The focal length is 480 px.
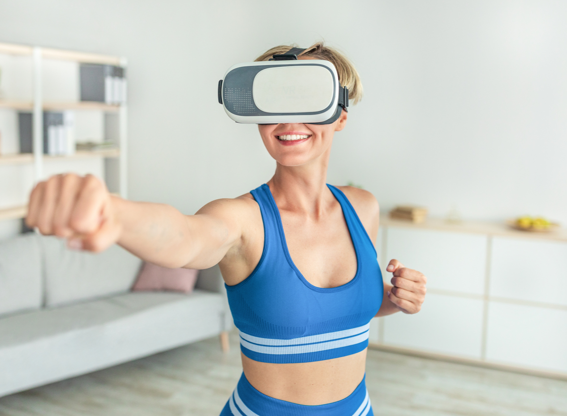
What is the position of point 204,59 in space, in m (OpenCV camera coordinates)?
(-0.65, -1.22, 3.96)

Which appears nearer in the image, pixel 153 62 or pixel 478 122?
pixel 478 122

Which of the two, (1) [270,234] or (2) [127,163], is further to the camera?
(2) [127,163]

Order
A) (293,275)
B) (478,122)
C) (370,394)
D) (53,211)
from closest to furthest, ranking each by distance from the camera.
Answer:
(53,211) → (293,275) → (370,394) → (478,122)

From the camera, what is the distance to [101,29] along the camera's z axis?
156 inches

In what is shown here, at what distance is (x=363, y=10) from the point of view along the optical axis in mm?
3598

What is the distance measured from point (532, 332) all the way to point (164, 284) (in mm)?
2444

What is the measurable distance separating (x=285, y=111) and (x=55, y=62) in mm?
3659

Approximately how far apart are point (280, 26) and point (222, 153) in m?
1.11

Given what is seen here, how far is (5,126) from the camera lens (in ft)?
11.1

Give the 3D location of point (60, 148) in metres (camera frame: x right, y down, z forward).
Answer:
(-1.63, -0.43, 3.48)

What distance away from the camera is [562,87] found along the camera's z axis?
321cm

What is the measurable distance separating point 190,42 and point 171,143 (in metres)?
0.85

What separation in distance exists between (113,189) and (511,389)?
3.43 metres

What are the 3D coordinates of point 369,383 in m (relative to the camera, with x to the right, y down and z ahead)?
(0.54, 1.09, 2.98)

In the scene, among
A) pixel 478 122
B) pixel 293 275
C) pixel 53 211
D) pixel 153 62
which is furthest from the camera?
pixel 153 62

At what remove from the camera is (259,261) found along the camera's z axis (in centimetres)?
88

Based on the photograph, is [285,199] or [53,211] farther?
[285,199]

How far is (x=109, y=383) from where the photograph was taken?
9.50ft

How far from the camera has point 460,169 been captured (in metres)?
3.50

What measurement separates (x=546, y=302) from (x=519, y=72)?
1.56m

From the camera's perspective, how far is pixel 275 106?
658 mm

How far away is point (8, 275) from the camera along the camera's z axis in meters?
2.88
